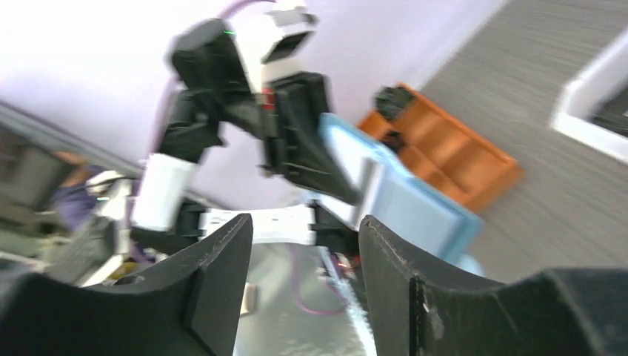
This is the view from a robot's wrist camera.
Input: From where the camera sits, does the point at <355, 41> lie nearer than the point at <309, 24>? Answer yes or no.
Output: No
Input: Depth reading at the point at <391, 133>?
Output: 25.2 inches
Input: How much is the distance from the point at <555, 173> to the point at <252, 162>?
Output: 24.9 inches
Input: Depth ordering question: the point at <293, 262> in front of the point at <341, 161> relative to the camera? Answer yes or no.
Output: No
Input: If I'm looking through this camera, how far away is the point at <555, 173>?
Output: 18.6 inches
